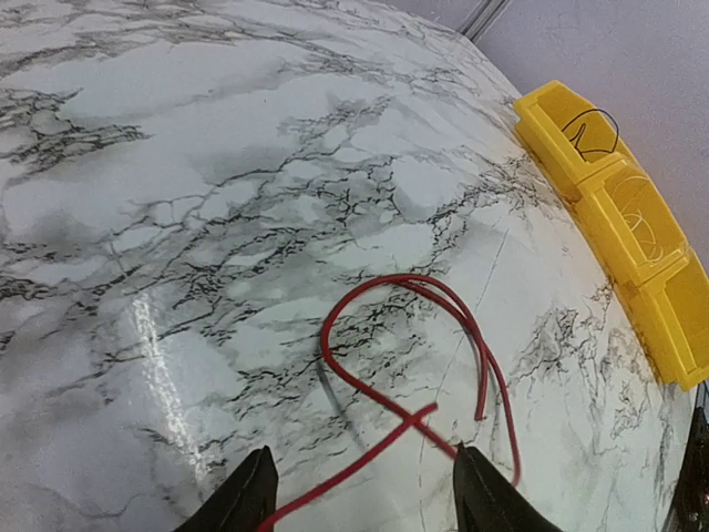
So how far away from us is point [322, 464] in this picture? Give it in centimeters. 12.2 cm
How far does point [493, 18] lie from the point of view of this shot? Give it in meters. 0.573 m
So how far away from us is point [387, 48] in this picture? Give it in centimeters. 34.6 cm
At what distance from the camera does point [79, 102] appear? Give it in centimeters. 14.2 cm
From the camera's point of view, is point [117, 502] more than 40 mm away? yes
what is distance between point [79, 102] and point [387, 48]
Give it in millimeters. 307 mm
